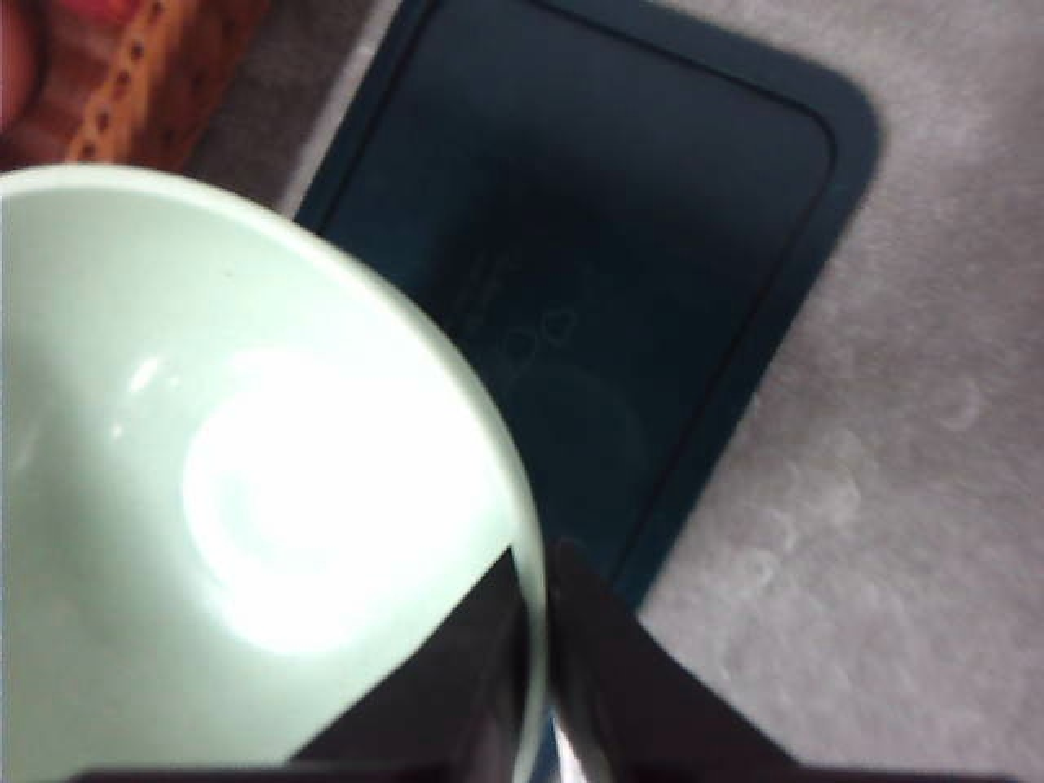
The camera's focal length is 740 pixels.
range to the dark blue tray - 0.229 m.
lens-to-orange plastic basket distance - 0.203 m.
